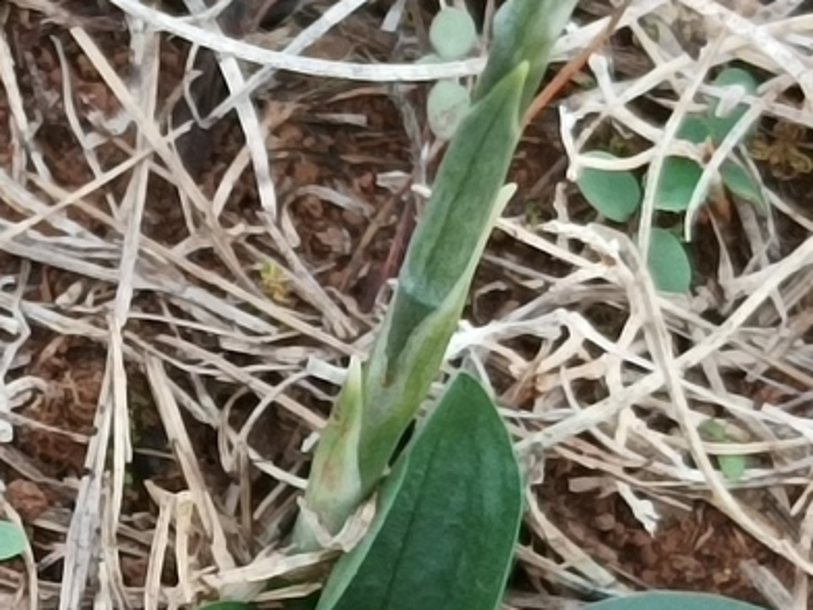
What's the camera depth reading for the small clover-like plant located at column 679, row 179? 0.139 m
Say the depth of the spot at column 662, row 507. 0.137 m
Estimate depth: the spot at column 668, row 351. 0.135 m
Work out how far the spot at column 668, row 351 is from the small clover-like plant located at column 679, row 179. 0.012 m
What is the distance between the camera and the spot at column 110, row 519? 0.133 m
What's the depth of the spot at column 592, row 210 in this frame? 0.141 m
